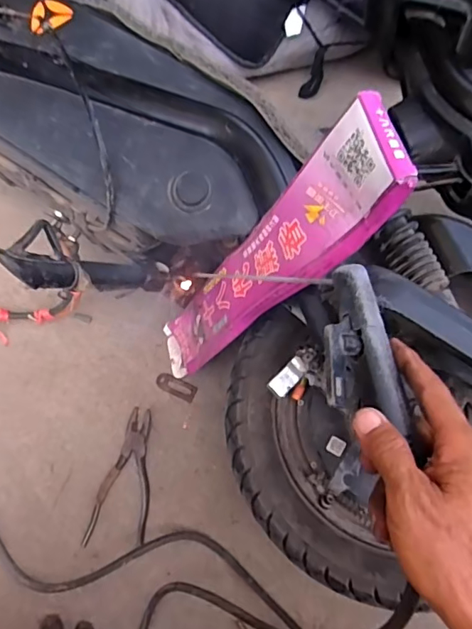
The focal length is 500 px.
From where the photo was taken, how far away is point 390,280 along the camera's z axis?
386mm

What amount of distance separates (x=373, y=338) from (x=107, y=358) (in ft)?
1.733

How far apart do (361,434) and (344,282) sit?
107mm

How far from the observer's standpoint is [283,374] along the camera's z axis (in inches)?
20.20

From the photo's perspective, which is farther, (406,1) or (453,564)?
(406,1)

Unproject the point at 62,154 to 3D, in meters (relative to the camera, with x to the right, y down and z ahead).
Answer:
(-0.195, -0.180, 0.568)

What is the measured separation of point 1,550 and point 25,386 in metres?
0.224

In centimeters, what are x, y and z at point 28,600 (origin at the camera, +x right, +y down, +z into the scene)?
(-26.8, 37.0, 65.2)

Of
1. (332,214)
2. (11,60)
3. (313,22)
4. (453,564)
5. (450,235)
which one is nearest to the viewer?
(453,564)

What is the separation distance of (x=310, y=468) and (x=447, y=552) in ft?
0.931

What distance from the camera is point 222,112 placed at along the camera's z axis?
550 millimetres

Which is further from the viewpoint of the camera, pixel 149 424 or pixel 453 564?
pixel 149 424

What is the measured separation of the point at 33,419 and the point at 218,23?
2.310 feet

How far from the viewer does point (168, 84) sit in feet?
1.857

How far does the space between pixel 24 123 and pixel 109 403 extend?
15.67 inches

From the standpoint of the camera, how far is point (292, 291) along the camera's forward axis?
483 millimetres

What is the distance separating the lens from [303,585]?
2.252 feet

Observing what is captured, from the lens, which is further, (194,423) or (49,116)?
(194,423)

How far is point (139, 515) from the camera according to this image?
69.7cm

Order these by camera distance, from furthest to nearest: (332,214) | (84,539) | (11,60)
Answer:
1. (84,539)
2. (11,60)
3. (332,214)

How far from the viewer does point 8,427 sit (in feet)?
2.423

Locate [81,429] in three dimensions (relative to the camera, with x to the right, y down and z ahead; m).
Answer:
(-0.228, 0.170, 0.743)

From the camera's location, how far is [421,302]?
0.380 m
